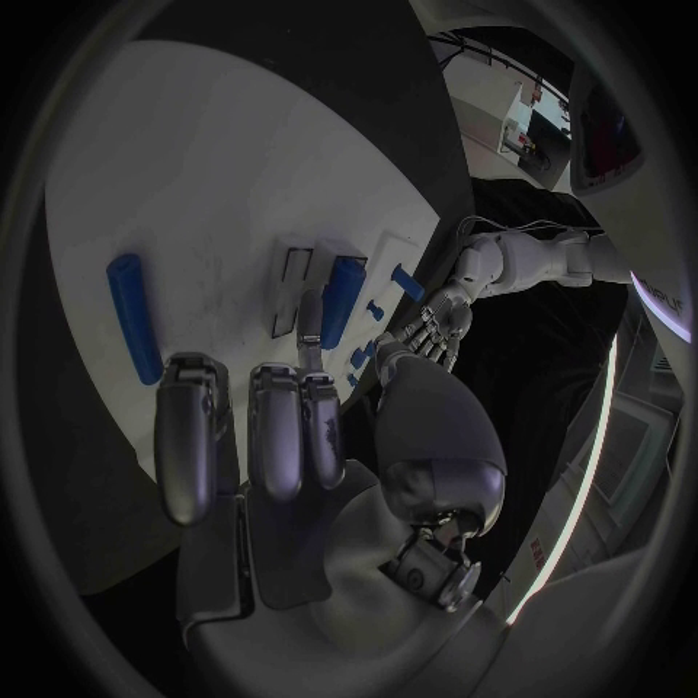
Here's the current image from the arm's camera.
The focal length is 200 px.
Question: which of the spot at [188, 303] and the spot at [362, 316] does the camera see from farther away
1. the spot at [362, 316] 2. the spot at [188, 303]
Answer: 1. the spot at [362, 316]

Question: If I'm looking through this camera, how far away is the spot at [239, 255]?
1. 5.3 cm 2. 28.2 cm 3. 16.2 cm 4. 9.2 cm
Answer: 4. 9.2 cm

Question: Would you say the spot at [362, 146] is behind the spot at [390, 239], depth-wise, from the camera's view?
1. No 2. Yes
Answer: 1. No

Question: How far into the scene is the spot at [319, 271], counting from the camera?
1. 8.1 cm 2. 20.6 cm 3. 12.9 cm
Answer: 3. 12.9 cm

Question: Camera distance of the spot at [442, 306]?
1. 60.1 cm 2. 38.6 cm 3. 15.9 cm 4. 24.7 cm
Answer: 2. 38.6 cm

